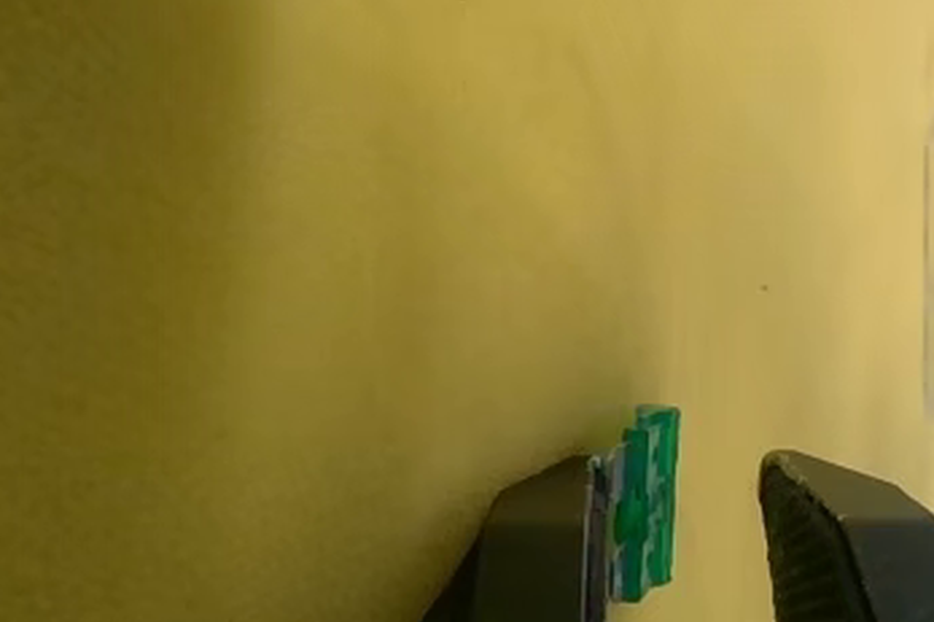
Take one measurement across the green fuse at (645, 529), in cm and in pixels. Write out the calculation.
Real span ≈ 1.9 cm
Endpoints: (643, 599), (649, 408)
Apparent span = sqrt((649 - 643)^2 + (599 - 408)^2) = 191 px
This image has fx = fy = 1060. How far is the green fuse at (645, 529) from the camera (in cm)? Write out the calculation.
Depth = focal length * real span / apparent span = 1060 * 1.9 / 191 = 10.5 cm
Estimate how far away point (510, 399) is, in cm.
9.0
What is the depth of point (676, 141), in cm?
11.8
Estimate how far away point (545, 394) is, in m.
0.095
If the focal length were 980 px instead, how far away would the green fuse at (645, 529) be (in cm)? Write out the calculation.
Depth = focal length * real span / apparent span = 980 * 1.9 / 191 = 9.7 cm
